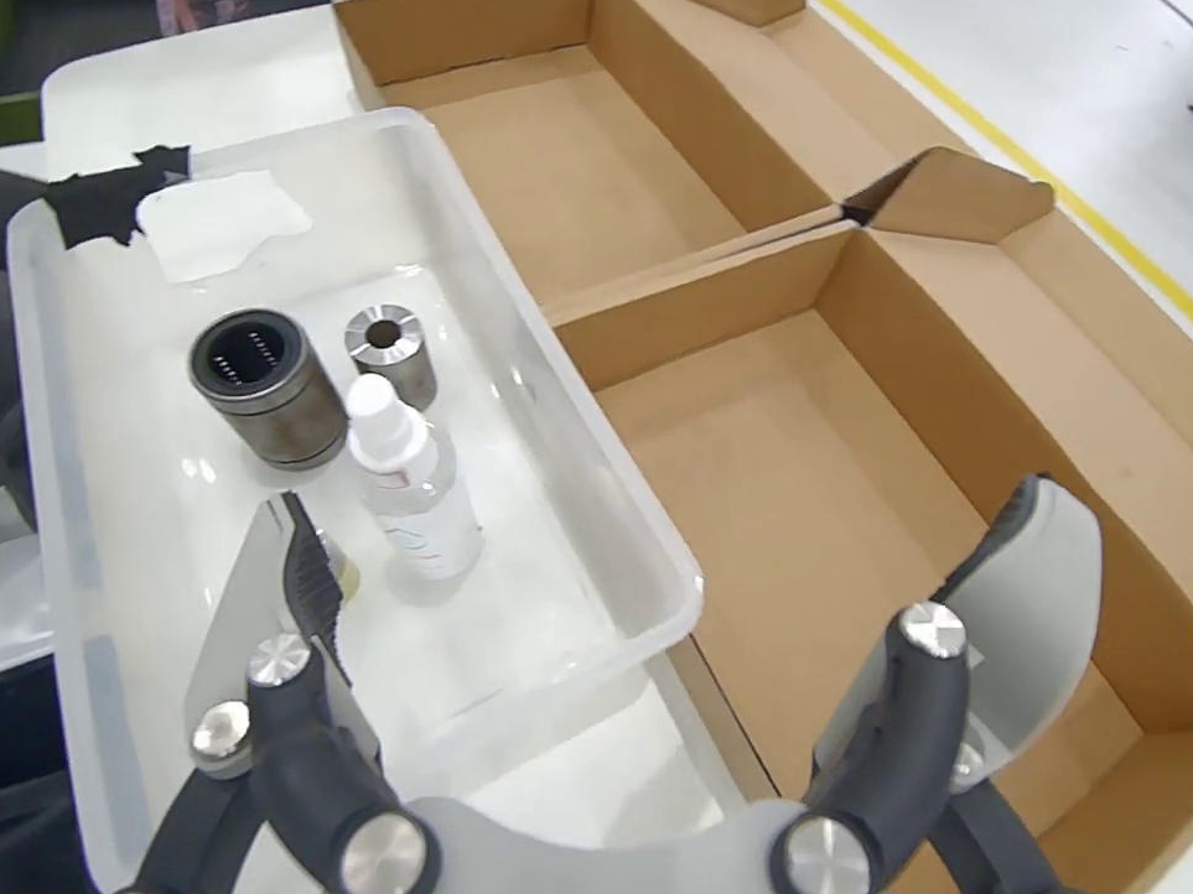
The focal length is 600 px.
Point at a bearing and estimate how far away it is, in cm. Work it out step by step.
Position in the image: (265, 381)
Opposite edges: (216, 322), (335, 456)
Apparent size = √((335 − 216)² + (456 − 322)²) = 179 px
Real size ≈ 8.3 cm
Distance from the camera = focal length × real size / apparent size = 600 × 8.3 / 179 = 27.8 cm
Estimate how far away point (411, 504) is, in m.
0.216
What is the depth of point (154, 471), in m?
0.300
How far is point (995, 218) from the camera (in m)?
0.432
